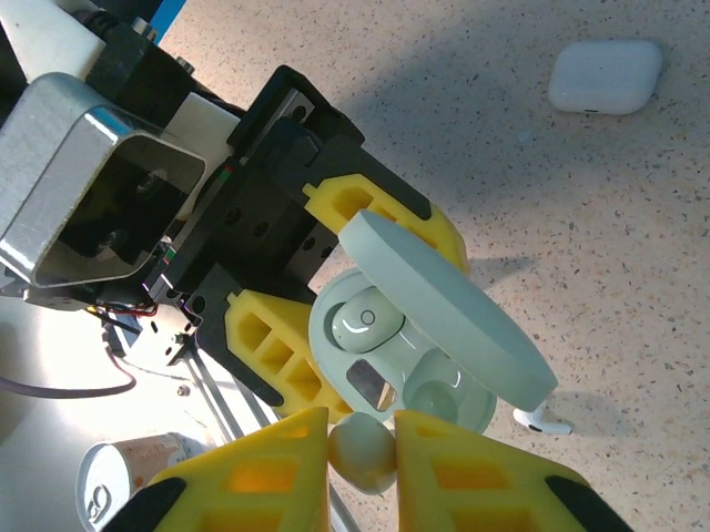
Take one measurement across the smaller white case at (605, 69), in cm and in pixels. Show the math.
True span ~ 4.5 cm
Edge pixels: (605, 40), (605, 113)
Apparent span = 113 - 40 = 73 px
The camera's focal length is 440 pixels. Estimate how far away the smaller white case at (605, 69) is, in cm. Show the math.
Distance = focal length * true span / apparent span = 440 * 4.5 / 73 = 27.1 cm
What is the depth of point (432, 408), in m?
0.112
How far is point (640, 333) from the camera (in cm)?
25.1
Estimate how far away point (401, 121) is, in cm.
35.3
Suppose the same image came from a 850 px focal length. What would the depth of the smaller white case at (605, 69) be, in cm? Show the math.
Distance = focal length * true span / apparent span = 850 * 4.5 / 73 = 52.4 cm
